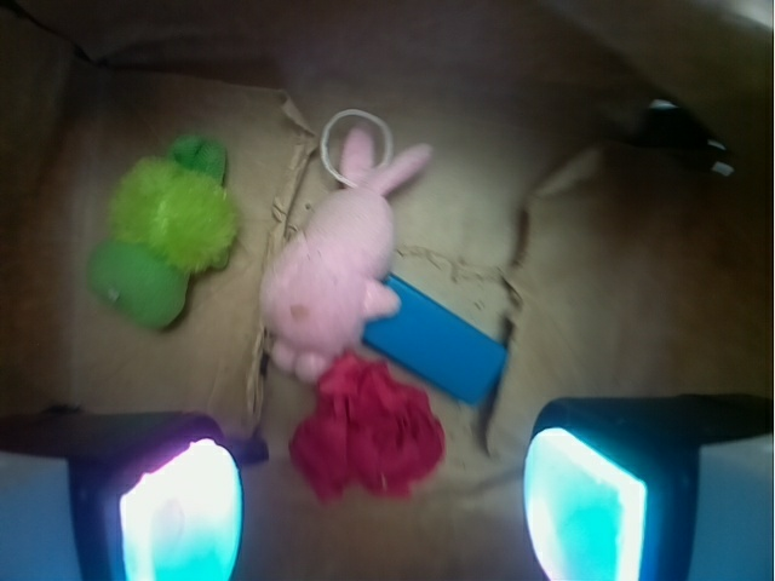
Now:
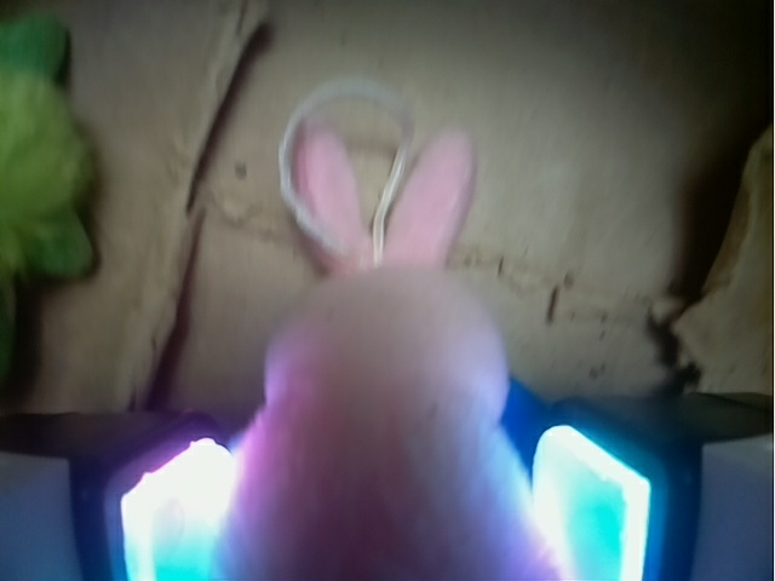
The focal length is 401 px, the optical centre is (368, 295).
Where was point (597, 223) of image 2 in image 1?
[474, 233]
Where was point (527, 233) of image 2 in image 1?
[441, 239]
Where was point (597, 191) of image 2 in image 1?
[474, 218]
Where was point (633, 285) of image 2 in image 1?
[493, 261]
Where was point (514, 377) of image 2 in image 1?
[438, 306]
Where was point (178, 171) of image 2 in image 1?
[277, 215]
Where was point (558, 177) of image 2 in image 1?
[455, 212]
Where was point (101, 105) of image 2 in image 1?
[236, 184]
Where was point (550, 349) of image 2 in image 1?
[454, 293]
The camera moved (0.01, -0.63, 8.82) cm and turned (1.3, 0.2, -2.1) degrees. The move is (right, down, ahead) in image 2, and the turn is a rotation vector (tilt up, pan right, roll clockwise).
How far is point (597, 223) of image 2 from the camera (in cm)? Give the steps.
Same point in image 1: (474, 233)
Lens distortion: small
With the camera's turn undone = (474, 233) rotated by (-1.3, -0.2, 2.1) degrees = (474, 246)
Parallax in x = 474 - 597 = -123 px
Pixels from centre = 474 - 368 = 106 px
Depth = (focal length * move right - pixels from centre * move ahead) / parallax = (401 * 0.01 - 106 * 8.82) / (-123) = (4.01 - 934.92) / (-123) = -930.91 / (-123) = 7.6 cm
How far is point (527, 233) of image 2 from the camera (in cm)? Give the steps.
Same point in image 1: (441, 239)
Lens distortion: small
With the camera's turn undone = (441, 239) rotated by (-1.3, -0.2, 2.1) degrees = (441, 251)
Parallax in x = 441 - 527 = -86 px
Pixels from centre = 441 - 368 = 73 px
Depth = (focal length * move right - pixels from centre * move ahead) / parallax = (401 * 0.01 - 73 * 8.82) / (-86) = (4.01 - 643.86) / (-86) = -639.85 / (-86) = 7.4 cm
